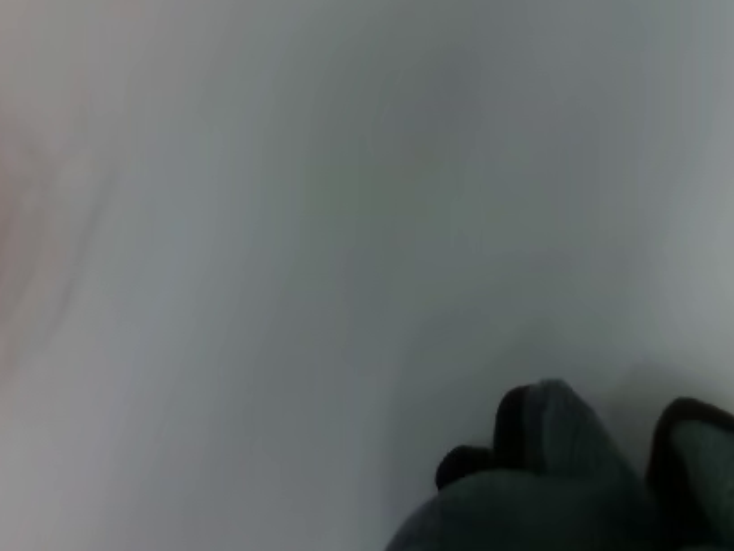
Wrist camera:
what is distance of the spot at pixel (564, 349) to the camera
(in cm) approximately 31.7 centimetres
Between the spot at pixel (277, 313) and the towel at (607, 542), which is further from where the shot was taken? the spot at pixel (277, 313)
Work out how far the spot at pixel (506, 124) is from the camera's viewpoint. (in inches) approximately 12.4 inches
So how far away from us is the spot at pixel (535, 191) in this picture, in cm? approximately 31.6 centimetres
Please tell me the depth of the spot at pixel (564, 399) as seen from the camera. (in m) approximately 0.290 metres
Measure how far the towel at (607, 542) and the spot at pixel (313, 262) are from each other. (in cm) approximately 10.9 centimetres
